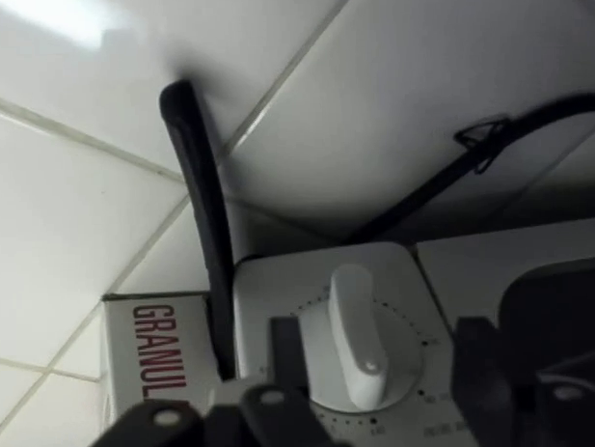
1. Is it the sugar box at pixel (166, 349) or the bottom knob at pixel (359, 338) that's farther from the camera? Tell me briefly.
The sugar box.
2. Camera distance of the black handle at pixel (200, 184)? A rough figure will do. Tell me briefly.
Looks like 21 centimeters.
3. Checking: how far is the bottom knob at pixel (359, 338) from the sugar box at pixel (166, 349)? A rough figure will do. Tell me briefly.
Roughly 8 centimeters in a straight line.
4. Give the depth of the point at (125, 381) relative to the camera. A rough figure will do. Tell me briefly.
About 23 centimeters from the camera.
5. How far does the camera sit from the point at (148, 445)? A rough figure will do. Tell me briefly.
Close to 11 centimeters.
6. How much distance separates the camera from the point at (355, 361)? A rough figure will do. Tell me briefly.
Around 19 centimeters.
